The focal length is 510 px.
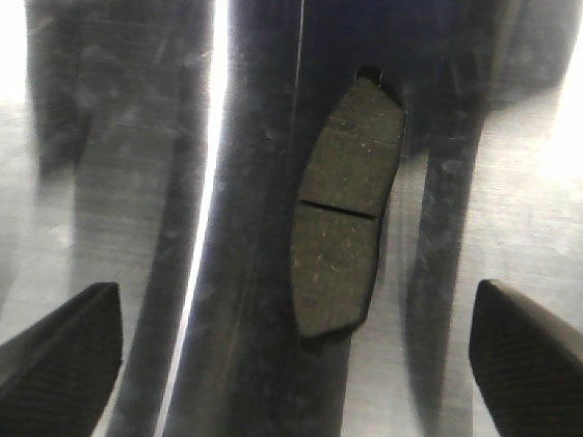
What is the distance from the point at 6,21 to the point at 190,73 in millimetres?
93

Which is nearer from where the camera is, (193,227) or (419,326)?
(419,326)

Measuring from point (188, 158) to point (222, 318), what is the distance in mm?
72

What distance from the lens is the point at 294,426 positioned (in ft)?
0.702

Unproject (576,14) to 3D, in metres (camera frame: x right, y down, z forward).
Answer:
(0.118, -0.085, 0.210)

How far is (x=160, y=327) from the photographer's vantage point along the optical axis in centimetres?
22.6

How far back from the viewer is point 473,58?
8.40 inches

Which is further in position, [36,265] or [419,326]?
[36,265]

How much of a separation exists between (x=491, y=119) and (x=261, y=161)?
0.322ft

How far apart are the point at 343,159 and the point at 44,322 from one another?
143mm

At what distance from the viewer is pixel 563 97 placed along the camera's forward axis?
0.209 metres

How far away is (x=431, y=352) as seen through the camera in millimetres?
207

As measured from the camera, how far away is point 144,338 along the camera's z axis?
0.741 feet

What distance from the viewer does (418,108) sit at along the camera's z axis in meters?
0.215

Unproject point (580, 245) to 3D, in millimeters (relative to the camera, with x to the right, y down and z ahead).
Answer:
(114, 11, 205)

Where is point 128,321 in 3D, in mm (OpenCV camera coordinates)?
(-70, 44, 227)

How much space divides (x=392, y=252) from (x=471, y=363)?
3.68 inches

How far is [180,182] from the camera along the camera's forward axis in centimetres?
23.1

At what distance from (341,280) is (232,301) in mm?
50

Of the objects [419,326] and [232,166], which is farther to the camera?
[232,166]

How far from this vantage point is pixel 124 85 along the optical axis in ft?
0.760
